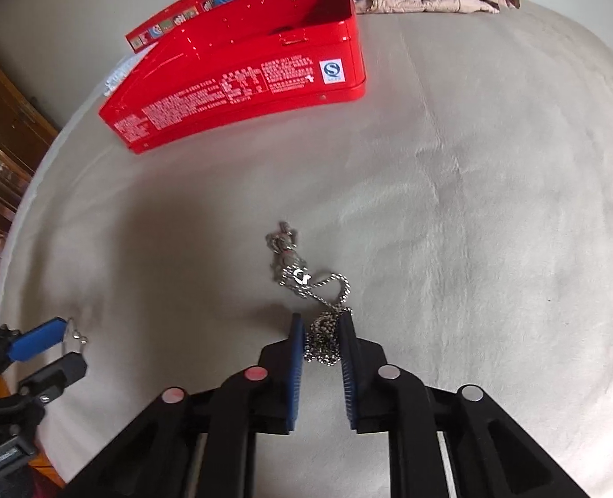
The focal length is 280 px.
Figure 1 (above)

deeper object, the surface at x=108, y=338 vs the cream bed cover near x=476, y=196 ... surface at x=108, y=338
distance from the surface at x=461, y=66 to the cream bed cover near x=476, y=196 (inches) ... 6.0
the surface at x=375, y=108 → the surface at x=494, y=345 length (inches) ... 6.7
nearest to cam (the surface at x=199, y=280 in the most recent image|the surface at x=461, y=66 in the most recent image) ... surface at x=199, y=280 in the most recent image
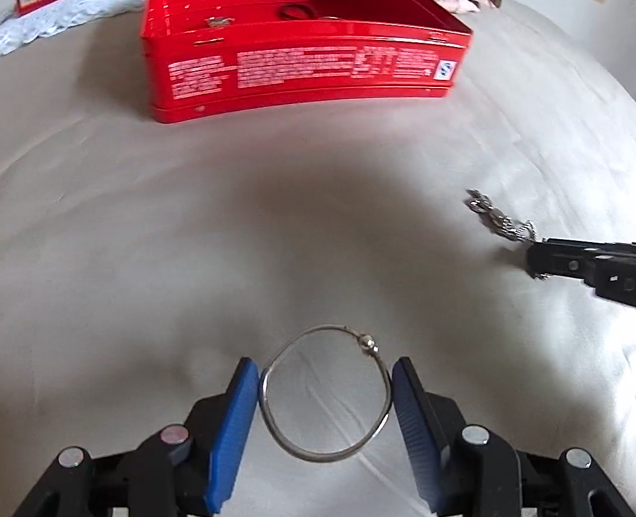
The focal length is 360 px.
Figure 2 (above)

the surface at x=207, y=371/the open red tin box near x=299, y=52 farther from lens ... open red tin box near x=299, y=52
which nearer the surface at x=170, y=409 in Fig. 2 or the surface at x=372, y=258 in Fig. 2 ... surface at x=170, y=409 in Fig. 2
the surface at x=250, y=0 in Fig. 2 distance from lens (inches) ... 13.5
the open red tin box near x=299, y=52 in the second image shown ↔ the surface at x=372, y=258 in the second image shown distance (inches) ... 5.7
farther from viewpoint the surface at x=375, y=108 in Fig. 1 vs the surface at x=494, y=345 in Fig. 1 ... surface at x=375, y=108 in Fig. 1
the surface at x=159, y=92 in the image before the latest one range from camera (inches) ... 6.8
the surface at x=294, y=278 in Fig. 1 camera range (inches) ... 5.5
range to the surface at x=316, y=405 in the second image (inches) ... 5.7
